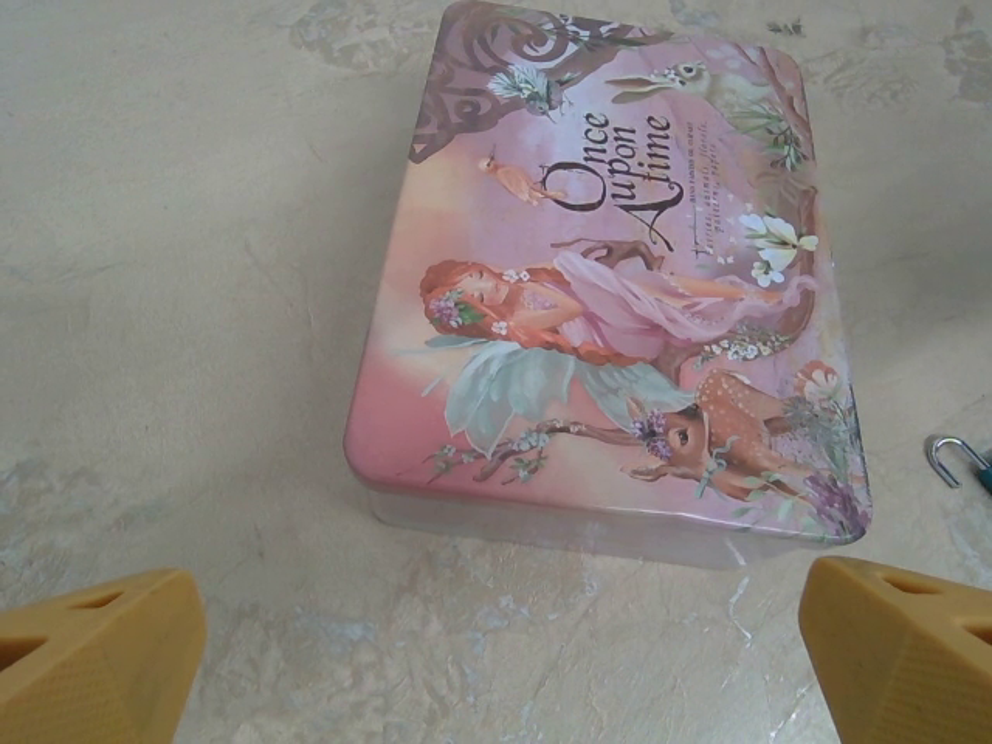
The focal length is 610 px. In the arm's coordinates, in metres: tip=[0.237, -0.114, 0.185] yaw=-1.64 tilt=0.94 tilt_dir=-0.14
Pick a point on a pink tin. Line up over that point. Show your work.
Pink tin: at (605, 310)
Going straight down, the gripper lands at: (459, 653)
Error right in the image ~ 0.047 m
Error up in the image ~ 0.113 m
Image right, in the arm's axes = (cos(yaw), sin(yaw)) = (cos(-1.64), sin(-1.64)) = (-0.069, -0.998)
Image up, in the arm's axes = (-sin(yaw), cos(yaw)) = (0.998, -0.069)
Move = error right * image right + error up * image up = 0.047 * (-0.069, -0.998) + 0.113 * (0.998, -0.069) = (0.110, -0.055) m
New position = tip + move = (0.237, -0.114) + (0.110, -0.055) = (0.347, -0.169) m
Length of the move = sqrt(0.110**2 + (-0.055)**2) = 0.123 m
Lined up before moving (within 0.02 m)? 0.123 >= 0.02, so no
